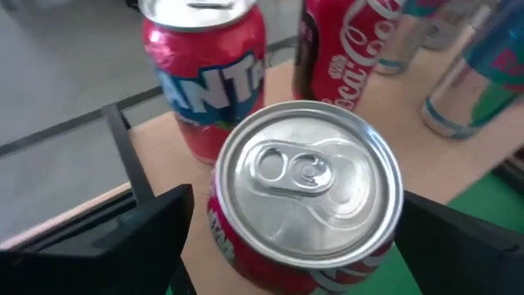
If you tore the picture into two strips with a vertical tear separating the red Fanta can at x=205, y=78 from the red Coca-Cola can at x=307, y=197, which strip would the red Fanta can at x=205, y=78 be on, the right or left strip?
left
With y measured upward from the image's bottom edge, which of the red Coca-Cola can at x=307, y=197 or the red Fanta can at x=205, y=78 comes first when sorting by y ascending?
the red Coca-Cola can
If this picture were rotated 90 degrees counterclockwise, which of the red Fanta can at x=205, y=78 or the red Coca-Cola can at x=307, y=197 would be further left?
the red Fanta can
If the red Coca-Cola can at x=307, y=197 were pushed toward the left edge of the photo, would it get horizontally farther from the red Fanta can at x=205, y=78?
no
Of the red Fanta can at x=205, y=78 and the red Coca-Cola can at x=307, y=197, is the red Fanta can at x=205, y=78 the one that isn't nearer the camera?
yes
